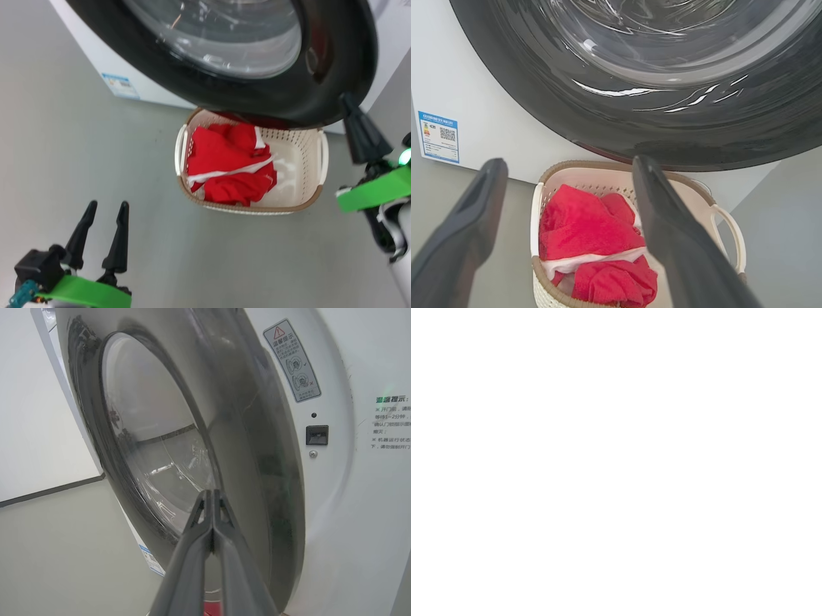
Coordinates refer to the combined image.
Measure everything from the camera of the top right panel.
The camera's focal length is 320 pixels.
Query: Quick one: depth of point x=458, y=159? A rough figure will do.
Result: ~54 centimeters
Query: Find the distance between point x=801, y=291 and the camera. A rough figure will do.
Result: ~68 centimeters
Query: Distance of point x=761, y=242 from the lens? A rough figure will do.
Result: ~73 centimeters
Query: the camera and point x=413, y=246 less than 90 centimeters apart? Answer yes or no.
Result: yes
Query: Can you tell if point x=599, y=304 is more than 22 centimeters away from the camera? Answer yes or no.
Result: yes
